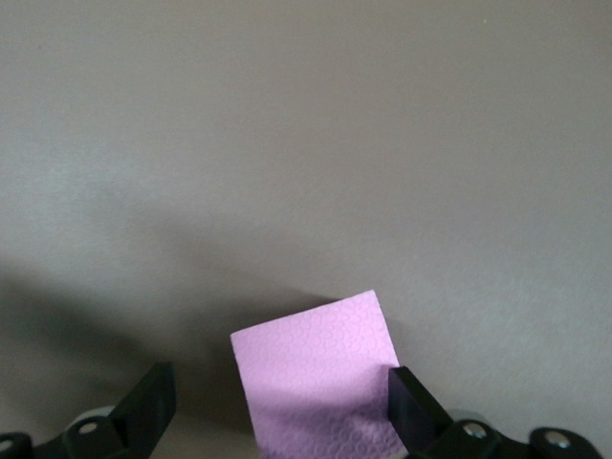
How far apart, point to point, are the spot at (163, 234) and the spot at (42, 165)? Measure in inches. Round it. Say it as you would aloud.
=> four inches
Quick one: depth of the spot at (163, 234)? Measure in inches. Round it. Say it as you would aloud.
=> nine inches
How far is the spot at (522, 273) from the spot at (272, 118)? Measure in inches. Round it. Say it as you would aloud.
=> seven inches
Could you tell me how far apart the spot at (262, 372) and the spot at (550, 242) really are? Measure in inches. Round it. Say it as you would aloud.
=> seven inches
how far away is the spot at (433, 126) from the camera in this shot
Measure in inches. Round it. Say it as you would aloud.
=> nine inches
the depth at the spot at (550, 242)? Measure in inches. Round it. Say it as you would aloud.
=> eight inches
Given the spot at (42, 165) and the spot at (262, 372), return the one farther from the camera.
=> the spot at (42, 165)
